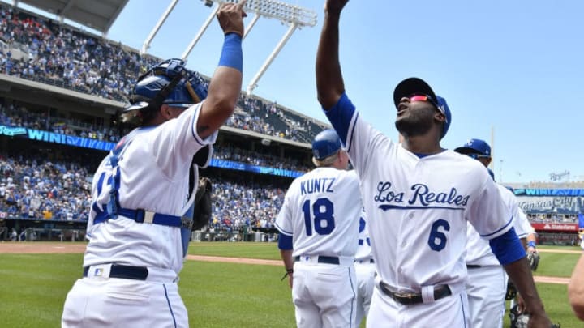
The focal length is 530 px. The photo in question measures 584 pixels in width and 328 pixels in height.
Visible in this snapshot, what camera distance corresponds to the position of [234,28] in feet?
9.25

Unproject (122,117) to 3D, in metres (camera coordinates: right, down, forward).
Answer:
(-0.98, -0.27, 3.04)

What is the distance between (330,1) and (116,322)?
6.74ft

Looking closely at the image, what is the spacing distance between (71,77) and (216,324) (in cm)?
3215

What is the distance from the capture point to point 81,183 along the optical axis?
34.1m

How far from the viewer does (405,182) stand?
312cm

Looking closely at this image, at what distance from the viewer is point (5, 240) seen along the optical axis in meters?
26.4

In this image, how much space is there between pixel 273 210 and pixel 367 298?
40835 mm

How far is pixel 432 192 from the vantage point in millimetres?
3078

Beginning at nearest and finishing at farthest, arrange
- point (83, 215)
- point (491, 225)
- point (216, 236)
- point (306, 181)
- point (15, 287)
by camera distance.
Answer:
1. point (491, 225)
2. point (306, 181)
3. point (15, 287)
4. point (83, 215)
5. point (216, 236)

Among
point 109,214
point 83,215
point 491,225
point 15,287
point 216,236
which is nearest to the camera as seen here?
point 109,214

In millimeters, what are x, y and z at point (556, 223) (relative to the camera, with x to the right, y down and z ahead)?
(28403, 6350, 56719)

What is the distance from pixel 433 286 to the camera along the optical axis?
9.88 ft

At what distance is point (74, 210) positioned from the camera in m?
30.2

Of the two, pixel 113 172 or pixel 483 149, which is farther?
pixel 483 149

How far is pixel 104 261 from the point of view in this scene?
267 cm

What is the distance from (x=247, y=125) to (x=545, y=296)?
3794cm

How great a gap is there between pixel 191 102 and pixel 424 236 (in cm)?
154

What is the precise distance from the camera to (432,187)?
3.09 metres

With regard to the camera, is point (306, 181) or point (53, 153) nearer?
point (306, 181)

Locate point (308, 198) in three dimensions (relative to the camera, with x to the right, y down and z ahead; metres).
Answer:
(0.16, 0.33, 5.18)

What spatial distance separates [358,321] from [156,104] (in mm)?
3330

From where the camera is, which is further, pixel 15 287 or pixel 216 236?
pixel 216 236
